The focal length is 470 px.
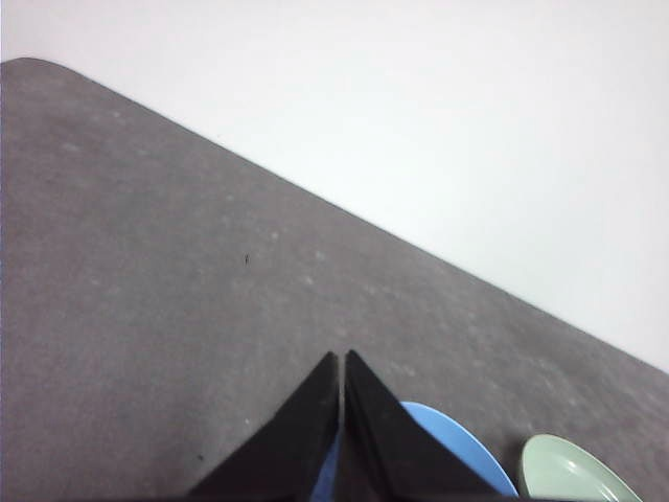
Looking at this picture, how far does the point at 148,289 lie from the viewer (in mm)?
394

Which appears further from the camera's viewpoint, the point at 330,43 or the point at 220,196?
the point at 330,43

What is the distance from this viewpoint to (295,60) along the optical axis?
2.160 feet

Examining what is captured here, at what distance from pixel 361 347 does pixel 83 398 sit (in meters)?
0.27

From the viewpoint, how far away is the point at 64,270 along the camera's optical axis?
361 mm

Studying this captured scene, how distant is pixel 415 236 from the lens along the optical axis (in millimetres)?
818

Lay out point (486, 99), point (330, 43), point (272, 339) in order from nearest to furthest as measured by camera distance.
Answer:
point (272, 339)
point (330, 43)
point (486, 99)

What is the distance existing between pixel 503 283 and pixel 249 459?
2.842ft

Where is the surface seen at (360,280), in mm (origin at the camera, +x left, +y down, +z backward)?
(-23, 38, -612)

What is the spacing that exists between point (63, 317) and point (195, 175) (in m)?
0.31

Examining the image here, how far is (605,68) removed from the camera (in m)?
0.69

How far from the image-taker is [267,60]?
65.6cm

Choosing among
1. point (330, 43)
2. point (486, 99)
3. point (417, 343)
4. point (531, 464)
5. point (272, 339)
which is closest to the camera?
point (272, 339)

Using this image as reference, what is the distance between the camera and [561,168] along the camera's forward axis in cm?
76.7

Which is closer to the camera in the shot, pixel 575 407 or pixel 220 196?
pixel 220 196

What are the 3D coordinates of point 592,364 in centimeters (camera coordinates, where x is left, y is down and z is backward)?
(-43.8, 19.8, -83.6)

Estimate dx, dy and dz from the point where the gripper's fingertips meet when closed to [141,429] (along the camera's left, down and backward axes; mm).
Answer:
(124, 80, -170)

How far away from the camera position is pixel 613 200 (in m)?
0.80

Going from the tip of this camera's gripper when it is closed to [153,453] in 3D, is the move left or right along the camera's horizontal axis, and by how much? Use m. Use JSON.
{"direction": "left", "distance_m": 0.114}

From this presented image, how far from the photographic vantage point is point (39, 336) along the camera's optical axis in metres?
0.31

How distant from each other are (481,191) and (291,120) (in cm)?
32.7

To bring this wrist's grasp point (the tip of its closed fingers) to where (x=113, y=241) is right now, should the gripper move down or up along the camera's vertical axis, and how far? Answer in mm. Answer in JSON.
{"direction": "up", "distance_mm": 39}

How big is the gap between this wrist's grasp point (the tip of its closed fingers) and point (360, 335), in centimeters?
39.2

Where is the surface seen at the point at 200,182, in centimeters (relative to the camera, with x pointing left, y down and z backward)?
(17.7, -8.6, -59.3)

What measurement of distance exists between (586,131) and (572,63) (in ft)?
0.36

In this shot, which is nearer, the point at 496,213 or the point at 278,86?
the point at 278,86

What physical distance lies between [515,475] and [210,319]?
0.33 m
